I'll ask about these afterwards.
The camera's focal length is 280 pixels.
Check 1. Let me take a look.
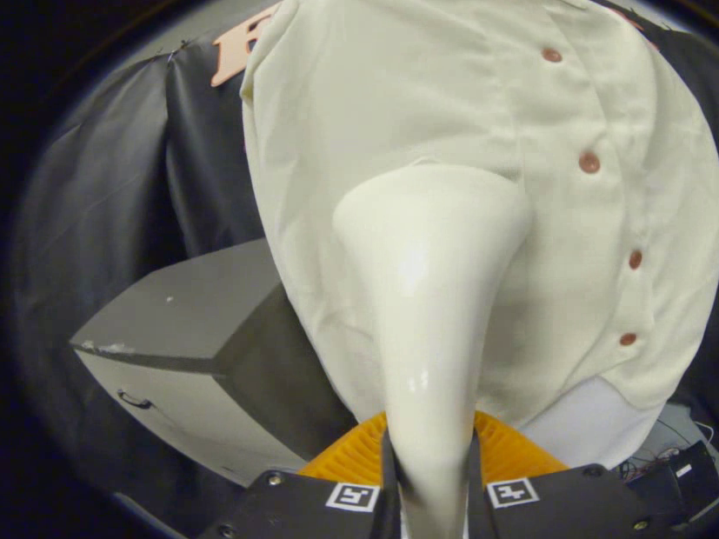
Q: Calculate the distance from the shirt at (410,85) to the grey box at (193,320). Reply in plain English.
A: Close to 0.26m.
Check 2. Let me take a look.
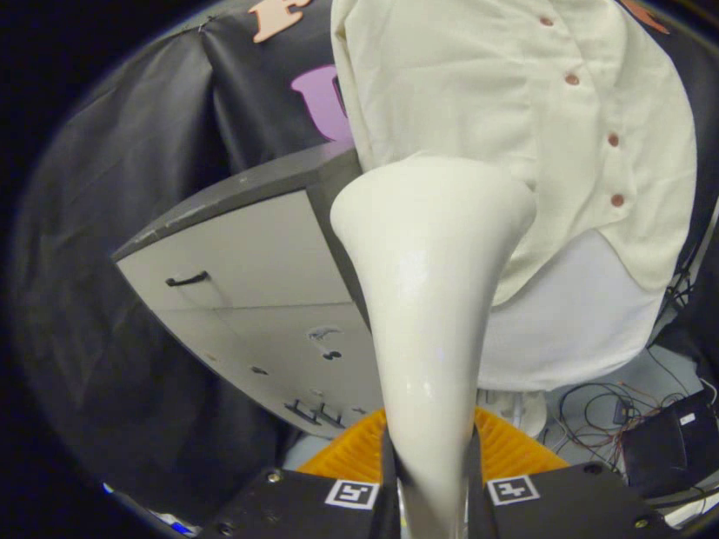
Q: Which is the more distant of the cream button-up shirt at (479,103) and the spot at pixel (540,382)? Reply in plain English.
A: The spot at pixel (540,382) is deeper.
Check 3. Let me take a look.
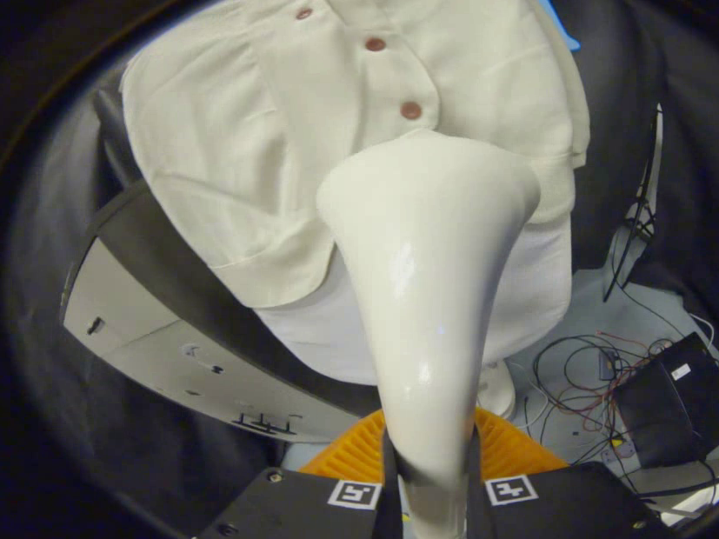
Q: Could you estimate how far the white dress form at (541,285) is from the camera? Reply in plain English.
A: The white dress form at (541,285) sits about 0.26m away.
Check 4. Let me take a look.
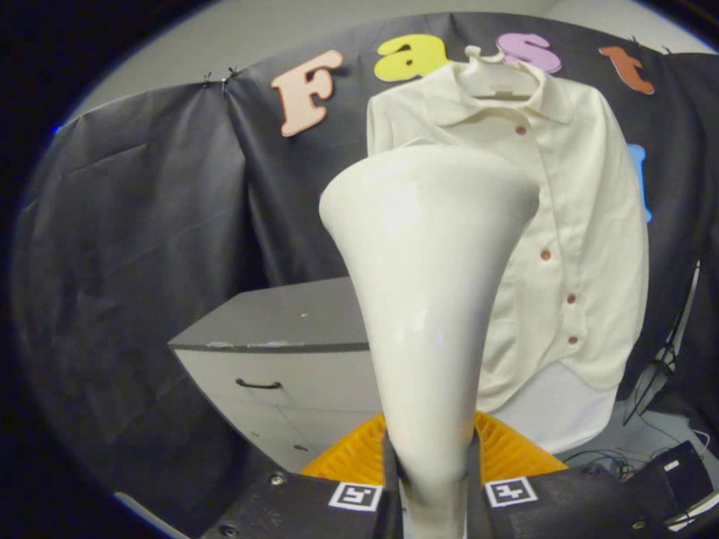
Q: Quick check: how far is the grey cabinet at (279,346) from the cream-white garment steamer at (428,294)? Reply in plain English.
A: ~0.37m
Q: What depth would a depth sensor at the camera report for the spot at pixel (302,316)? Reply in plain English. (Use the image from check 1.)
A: 0.21m from the camera.
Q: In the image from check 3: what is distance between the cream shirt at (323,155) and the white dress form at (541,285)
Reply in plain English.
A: Roughly 0.26m.
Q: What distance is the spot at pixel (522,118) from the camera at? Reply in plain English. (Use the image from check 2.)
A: Somewhere near 0.19m.
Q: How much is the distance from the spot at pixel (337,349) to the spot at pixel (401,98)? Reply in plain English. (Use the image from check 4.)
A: Somewhere around 0.42m.
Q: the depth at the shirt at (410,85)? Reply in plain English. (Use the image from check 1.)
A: I'd estimate 0.14m.
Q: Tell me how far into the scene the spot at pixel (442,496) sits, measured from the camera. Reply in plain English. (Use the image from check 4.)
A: Looks like 0.08m.
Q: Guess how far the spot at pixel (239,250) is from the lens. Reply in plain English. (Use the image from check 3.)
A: Maybe 0.26m.
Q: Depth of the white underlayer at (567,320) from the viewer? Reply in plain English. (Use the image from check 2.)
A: 0.28m.
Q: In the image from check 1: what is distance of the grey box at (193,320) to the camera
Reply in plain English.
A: It's 0.22m away.
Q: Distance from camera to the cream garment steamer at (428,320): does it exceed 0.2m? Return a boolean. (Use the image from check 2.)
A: false
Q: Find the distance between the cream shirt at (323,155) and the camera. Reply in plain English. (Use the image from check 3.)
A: Somewhere near 0.20m.
